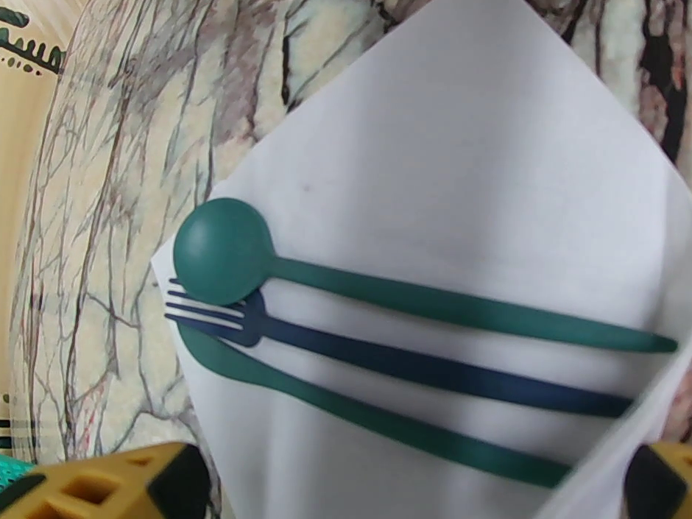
Input: Aligning with the green spoon at (221,261). Lateral correction? Vertical correction?
A: right 6.0 cm, up 0.0 cm
B: left 6.0 cm, up 0.0 cm
Output: B
Input: how far left-right is the paper napkin at (461,167) relative to the hand
A: right 2.1 cm
B: left 2.1 cm
Output: A
Input: Vertical offset of the paper napkin at (461,167) w.r.t. gripper axis, gripper frame.
A: up 3.5 cm
B: down 3.5 cm
Output: A
